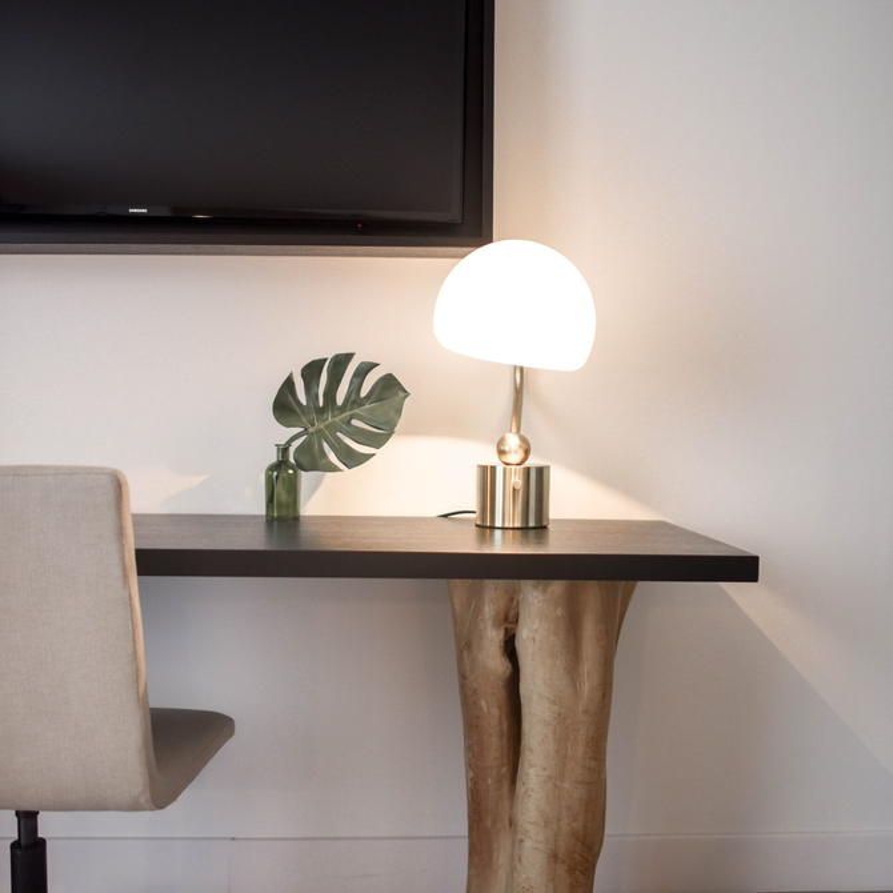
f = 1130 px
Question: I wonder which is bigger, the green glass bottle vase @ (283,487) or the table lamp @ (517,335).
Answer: table lamp

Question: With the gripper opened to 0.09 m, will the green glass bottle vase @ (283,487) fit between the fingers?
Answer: Yes

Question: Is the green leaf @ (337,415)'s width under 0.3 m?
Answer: Yes

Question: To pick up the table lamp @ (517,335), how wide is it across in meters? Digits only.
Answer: 0.2

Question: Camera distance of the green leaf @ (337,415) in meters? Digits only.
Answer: 1.8

